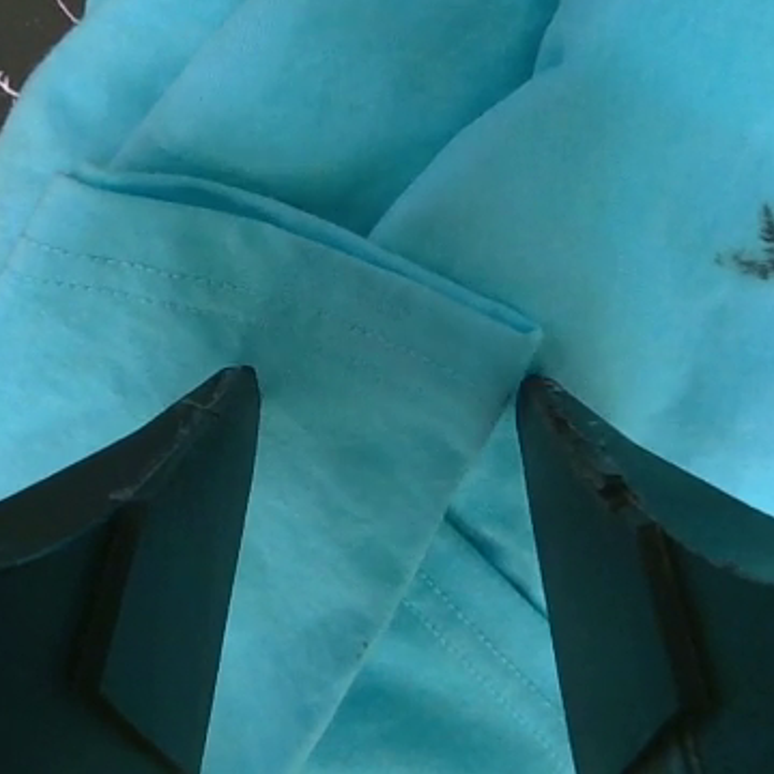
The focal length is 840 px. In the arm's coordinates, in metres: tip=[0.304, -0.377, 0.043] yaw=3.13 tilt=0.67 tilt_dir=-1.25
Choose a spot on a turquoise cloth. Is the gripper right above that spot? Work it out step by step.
Turquoise cloth: at (650, 89)
Where the gripper would land: (388, 400)
Error right in the image ≈ 0.041 m
Error up in the image ≈ 0.053 m
Image right, in the arm's axes = (cos(yaw), sin(yaw)) = (cos(3.13), sin(3.13)) = (-1.000, 0.012)
Image up, in the arm's axes = (-sin(yaw), cos(yaw)) = (-0.012, -1.000)
Move = error right * image right + error up * image up = 0.041 * (-1.000, 0.012) + 0.053 * (-0.012, -1.000) = (-0.042, -0.053) m
Target = tip + move = (0.304, -0.377) + (-0.042, -0.053) = (0.262, -0.430) m
Length of the move = sqrt((-0.042)^2 + (-0.053)^2) = 0.068 m
Lined up (within 0.02 m)? 0.068 >= 0.02, so no
